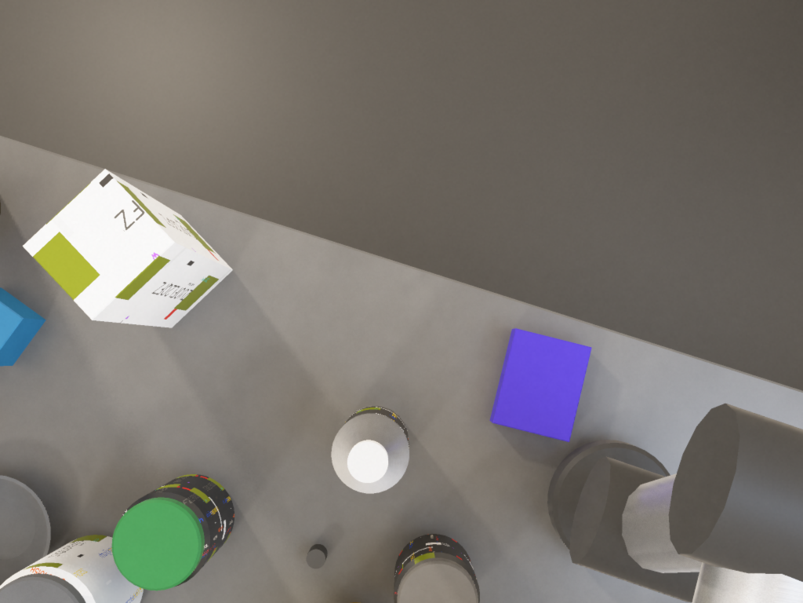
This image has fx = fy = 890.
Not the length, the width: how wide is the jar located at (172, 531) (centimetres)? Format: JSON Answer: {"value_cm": 7.4}
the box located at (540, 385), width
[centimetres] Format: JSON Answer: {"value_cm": 7.3}
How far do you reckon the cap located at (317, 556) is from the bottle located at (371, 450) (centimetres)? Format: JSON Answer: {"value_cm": 19.6}
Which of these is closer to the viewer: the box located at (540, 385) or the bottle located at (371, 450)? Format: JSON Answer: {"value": "bottle"}
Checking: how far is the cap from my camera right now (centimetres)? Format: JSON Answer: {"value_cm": 80.5}
